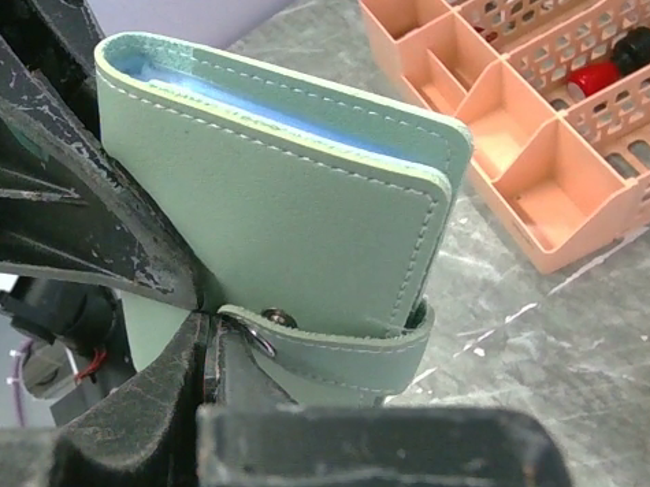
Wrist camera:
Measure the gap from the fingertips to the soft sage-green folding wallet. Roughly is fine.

about 6 cm

